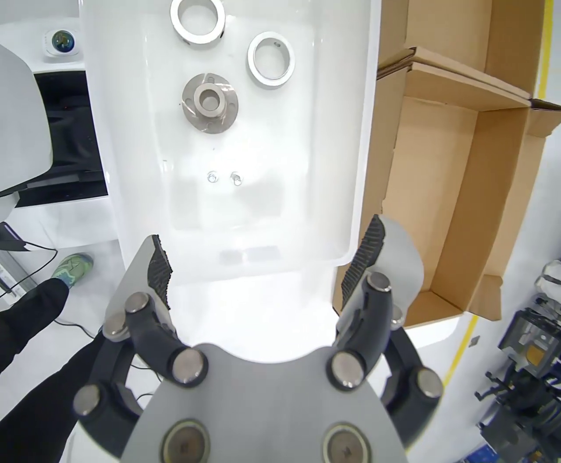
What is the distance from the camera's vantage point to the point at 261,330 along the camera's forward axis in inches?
13.10

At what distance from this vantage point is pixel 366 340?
6.5cm

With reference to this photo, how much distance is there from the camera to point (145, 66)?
0.196m

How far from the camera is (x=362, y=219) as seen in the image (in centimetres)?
26.3

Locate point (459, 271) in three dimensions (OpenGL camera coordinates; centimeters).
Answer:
(31.6, -7.7, -32.8)

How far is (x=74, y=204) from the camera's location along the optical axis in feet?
1.765

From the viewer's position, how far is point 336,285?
32.8 centimetres

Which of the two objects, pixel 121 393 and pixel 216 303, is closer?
pixel 121 393

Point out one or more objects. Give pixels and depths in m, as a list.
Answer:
- flanged hub (209, 103): 0.201 m

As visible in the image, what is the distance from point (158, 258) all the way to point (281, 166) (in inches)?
7.39

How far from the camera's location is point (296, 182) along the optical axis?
0.265m

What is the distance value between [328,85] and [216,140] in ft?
0.471

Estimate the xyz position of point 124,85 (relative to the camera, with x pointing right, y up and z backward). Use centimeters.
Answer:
(-14.2, 13.7, -19.7)

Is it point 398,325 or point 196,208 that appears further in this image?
point 196,208

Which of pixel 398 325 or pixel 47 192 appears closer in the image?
pixel 398 325

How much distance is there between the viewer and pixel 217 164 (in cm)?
23.9

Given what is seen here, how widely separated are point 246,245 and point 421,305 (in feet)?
1.017

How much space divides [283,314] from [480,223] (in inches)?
13.22
